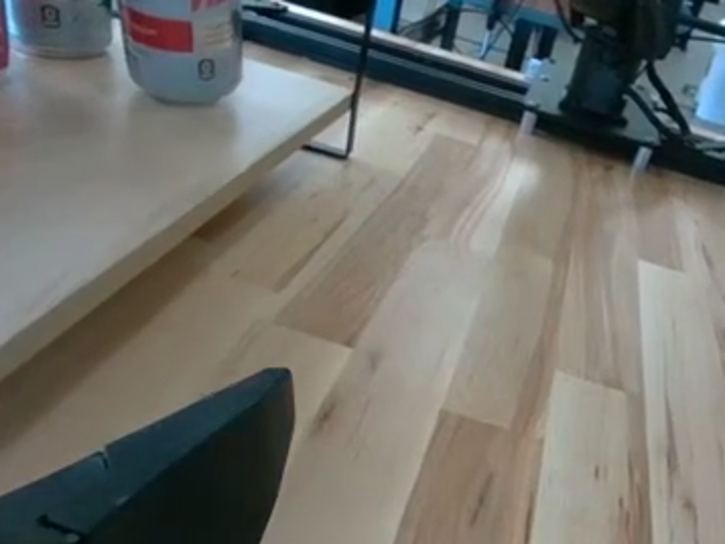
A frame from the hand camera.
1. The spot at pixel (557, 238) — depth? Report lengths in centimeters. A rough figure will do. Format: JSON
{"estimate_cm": 41}
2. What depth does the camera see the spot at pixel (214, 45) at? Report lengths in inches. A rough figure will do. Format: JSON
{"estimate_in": 14}
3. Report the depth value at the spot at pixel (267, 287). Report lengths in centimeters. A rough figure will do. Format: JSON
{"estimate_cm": 32}
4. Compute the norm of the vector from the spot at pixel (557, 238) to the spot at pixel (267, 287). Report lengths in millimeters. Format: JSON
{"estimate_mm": 195}
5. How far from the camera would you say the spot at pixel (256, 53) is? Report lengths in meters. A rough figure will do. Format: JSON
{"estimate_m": 0.63}
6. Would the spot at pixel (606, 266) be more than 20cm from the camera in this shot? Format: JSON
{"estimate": true}
